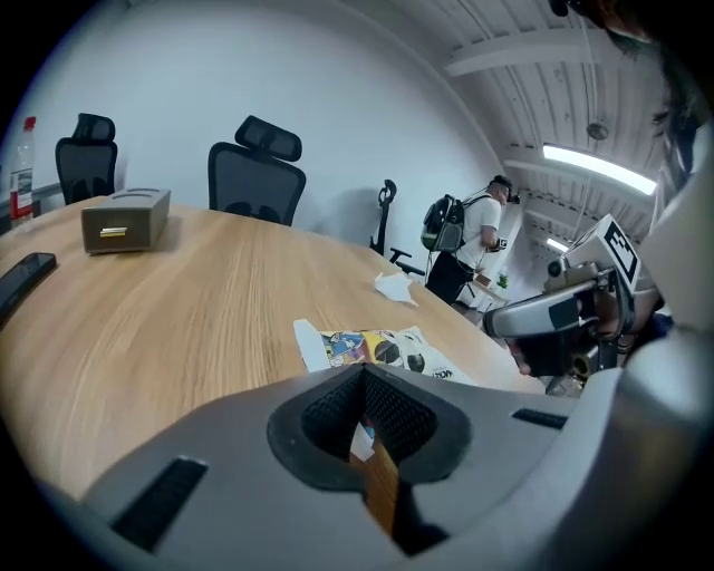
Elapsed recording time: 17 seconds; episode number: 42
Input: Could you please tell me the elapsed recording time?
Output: 17 seconds
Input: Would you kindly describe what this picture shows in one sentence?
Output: A gripper is held over a wooden table with a colourful packet, a grey box, a bottle and a phone on it, with office chairs and a person wearing a backpack beyond.
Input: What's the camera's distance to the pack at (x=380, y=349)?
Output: It's about 5.4 inches away.
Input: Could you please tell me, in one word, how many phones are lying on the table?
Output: One
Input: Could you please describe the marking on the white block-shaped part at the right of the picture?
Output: It has a black and white square marker made of blocky shapes.
